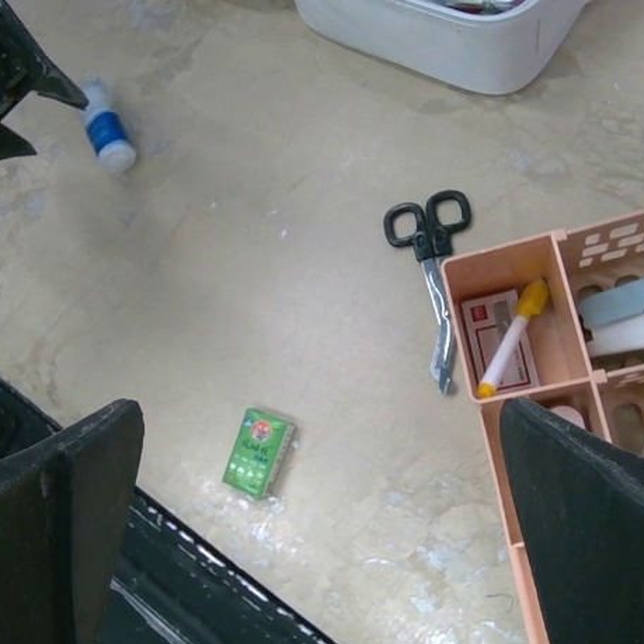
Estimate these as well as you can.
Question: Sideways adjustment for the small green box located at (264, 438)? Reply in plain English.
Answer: Relative to the jaws, the side-to-side position of the small green box located at (264, 438) is 0.043 metres to the left.

